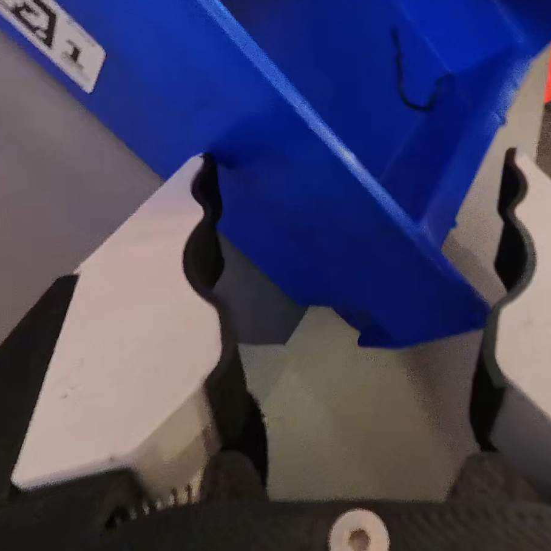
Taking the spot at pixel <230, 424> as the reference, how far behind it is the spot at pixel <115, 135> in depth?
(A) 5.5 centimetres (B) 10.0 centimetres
B
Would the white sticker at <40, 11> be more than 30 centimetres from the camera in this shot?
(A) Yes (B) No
B
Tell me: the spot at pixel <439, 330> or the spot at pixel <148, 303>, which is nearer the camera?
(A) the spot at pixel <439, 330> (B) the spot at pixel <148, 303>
B
